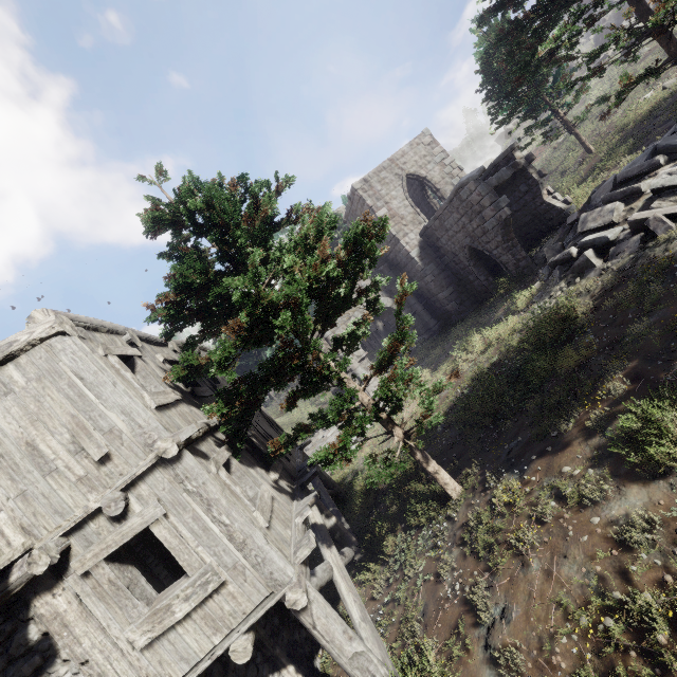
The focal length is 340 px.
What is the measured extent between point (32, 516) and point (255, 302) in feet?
14.6

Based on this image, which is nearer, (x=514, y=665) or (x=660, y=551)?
(x=660, y=551)

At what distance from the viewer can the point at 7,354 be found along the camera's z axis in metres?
5.09

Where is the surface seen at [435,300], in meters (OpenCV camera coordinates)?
(5.87, -2.28, 20.53)

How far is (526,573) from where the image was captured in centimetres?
505

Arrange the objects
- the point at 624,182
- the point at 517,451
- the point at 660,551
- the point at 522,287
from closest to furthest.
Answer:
the point at 660,551 < the point at 517,451 < the point at 624,182 < the point at 522,287

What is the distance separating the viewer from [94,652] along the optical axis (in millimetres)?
4516

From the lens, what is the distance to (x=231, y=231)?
270 inches

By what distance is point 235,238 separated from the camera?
6906 mm

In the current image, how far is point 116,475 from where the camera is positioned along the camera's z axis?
4.99 meters

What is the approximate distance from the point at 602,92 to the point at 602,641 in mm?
39898

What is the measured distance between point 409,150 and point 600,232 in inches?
502

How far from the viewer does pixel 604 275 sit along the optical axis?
9.50 metres

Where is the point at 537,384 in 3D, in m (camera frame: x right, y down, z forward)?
(4.94, 1.14, 8.39)

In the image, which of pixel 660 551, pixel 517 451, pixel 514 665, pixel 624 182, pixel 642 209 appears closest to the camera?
pixel 660 551

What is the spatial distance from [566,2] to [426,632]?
17014mm

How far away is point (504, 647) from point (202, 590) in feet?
13.9

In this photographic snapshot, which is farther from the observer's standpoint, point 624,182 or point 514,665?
point 624,182

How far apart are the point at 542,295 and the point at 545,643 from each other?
10.7m

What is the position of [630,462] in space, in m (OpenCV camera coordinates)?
(4.19, 1.78, 4.85)

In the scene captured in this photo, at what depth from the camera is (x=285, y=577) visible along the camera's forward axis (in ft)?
16.5

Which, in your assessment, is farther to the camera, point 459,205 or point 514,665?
point 459,205

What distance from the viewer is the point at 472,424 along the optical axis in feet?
32.4
